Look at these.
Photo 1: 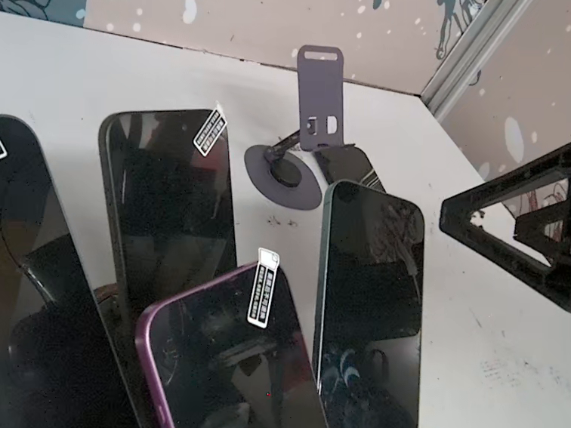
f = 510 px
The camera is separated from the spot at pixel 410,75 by 84.8 cm.
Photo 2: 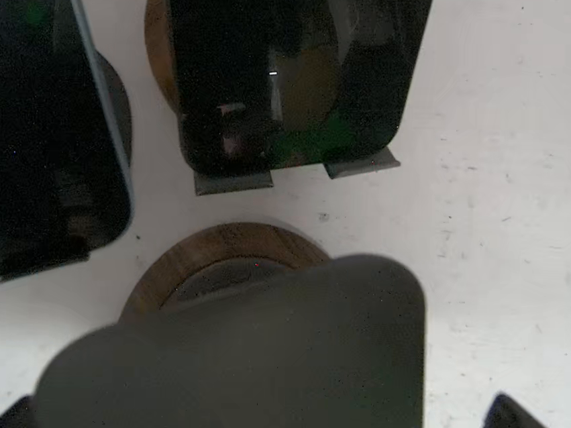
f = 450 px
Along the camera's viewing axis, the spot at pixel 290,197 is 17.8 cm out.
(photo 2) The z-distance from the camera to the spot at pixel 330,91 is 13.1 cm.
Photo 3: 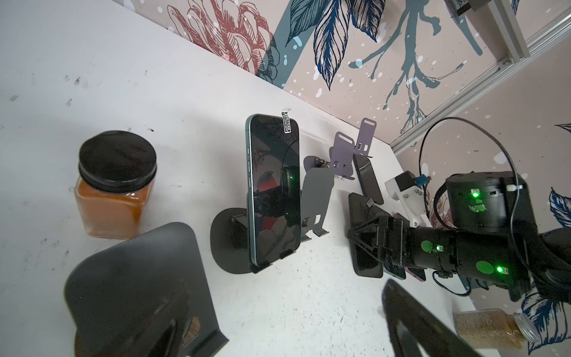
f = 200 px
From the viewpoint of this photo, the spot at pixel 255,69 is 53.9 cm away.
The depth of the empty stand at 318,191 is 29.5 cm.
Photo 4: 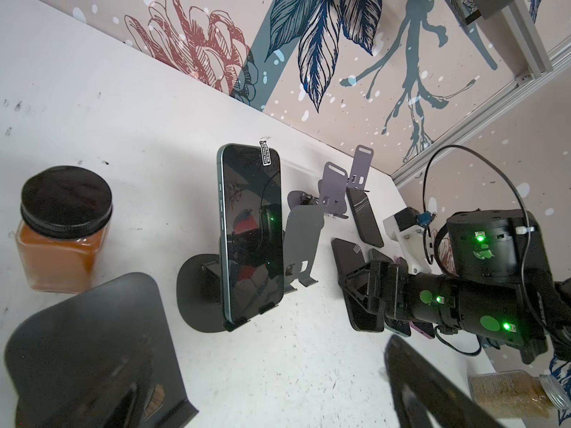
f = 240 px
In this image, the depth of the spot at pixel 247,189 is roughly 21.2 cm.
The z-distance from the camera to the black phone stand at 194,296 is 24.9 cm.
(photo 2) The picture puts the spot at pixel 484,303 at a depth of 19.2 cm.
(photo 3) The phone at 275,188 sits 21.6 cm from the camera.
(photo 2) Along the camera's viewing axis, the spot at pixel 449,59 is 19.2 cm out.
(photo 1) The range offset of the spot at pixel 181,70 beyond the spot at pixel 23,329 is 36.7 cm.
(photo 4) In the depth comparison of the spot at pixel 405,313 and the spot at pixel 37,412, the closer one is the spot at pixel 37,412.
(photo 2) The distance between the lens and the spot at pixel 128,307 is 16.4 cm.
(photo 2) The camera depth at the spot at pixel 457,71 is 19.2 cm.
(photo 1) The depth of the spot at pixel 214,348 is 18.2 cm.
